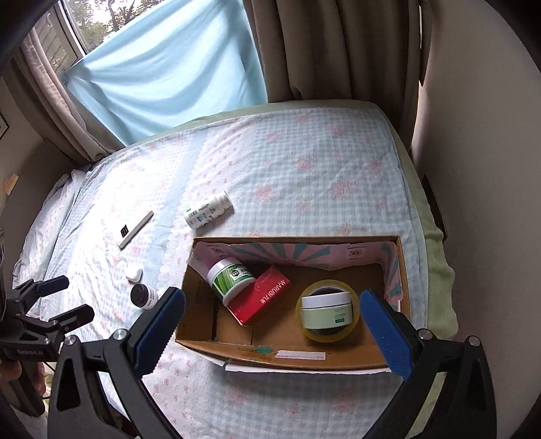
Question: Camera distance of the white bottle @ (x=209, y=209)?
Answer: 0.430 m

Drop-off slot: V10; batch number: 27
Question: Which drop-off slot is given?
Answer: V10

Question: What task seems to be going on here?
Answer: Packing or unpacking small items

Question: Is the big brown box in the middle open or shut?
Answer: The big brown box is open.

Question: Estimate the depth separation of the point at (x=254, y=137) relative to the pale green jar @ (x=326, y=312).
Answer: 0.328 m

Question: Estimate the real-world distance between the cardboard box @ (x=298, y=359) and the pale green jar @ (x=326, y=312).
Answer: 0.072 m

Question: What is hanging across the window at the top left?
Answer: A light blue cloth

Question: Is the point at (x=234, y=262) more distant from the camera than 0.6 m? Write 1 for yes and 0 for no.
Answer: 0

